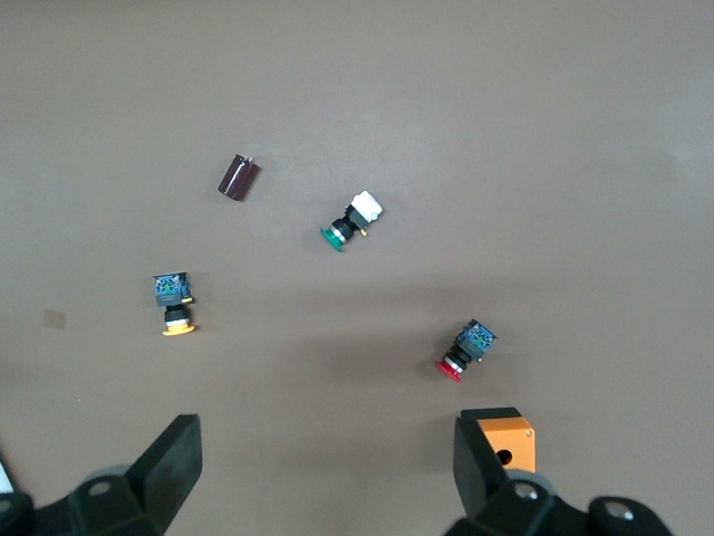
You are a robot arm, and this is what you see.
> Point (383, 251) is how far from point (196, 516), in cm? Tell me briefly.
The distance of point (196, 516) from point (383, 251) is about 46.0cm.
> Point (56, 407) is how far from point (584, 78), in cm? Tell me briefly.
The distance of point (584, 78) from point (56, 407) is about 82.2cm.
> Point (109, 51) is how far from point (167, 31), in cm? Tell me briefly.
The distance of point (167, 31) from point (109, 51) is about 7.8cm.
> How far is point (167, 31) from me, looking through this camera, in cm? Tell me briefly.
In this image, the depth of point (167, 31) is roughly 53.2cm.
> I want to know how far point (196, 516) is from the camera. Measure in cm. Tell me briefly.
The depth at point (196, 516) is 60.9cm.
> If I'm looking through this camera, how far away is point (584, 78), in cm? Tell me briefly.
Point (584, 78) sits 53.0cm from the camera.
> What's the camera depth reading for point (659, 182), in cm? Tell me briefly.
Point (659, 182) appears at a camera distance of 54.4cm.
